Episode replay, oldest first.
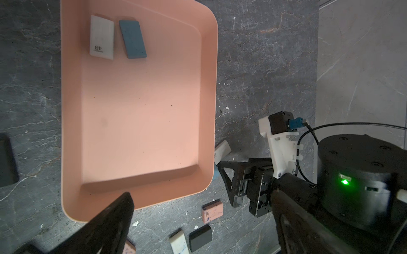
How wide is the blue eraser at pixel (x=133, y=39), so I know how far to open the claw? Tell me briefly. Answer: 0.025 meters, roughly.
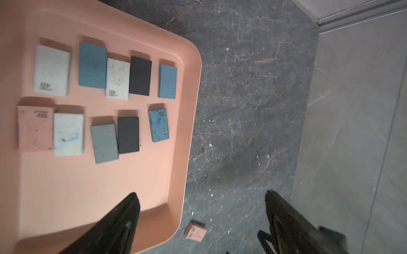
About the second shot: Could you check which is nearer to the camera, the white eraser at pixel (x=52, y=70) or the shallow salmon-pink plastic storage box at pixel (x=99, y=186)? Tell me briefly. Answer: the white eraser
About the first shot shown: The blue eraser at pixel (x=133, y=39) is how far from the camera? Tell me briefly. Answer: The blue eraser at pixel (x=133, y=39) sits about 0.193 meters away.
